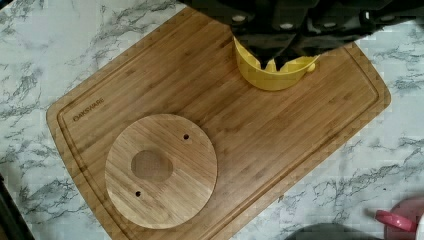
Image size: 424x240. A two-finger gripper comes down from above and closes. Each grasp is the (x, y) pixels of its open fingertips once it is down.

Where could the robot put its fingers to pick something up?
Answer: [[144, 189], [160, 145]]

